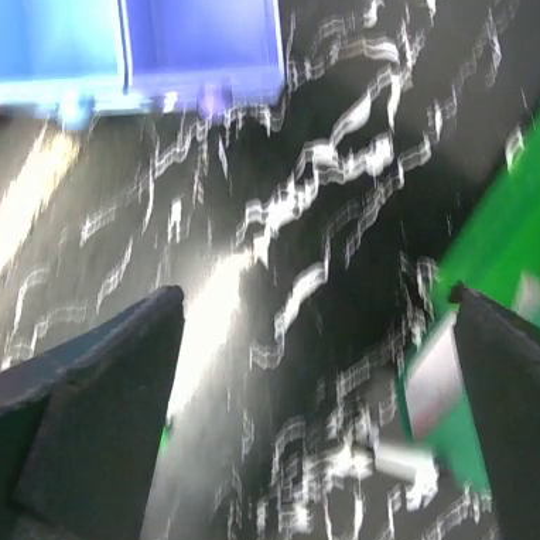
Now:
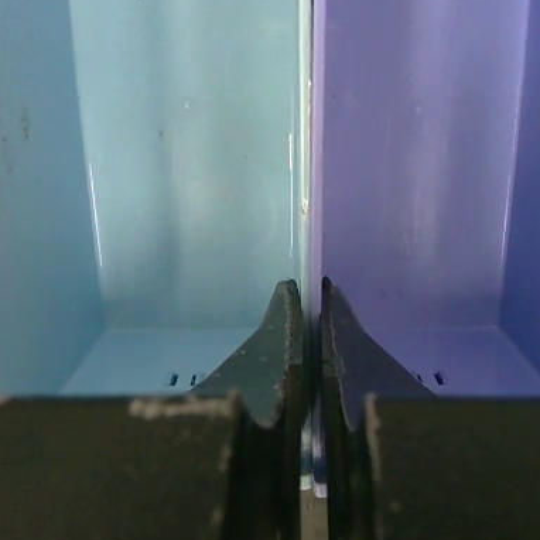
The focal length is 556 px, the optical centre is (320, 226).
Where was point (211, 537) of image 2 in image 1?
on the gripper
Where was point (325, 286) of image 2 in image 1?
on the gripper
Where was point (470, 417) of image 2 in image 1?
on the gripper
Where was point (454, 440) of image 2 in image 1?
on the gripper
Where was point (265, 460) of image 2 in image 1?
on the gripper
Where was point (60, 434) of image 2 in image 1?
on the gripper
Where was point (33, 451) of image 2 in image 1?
on the gripper
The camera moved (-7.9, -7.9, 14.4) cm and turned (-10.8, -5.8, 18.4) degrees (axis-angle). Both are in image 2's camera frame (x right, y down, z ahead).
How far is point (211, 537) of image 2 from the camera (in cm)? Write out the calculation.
Same point in image 1: it moves with the camera, so can't triangulate
Depth: about 3.1 cm
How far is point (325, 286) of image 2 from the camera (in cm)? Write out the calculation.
Same point in image 1: it moves with the camera, so can't triangulate
Depth: about 14.1 cm
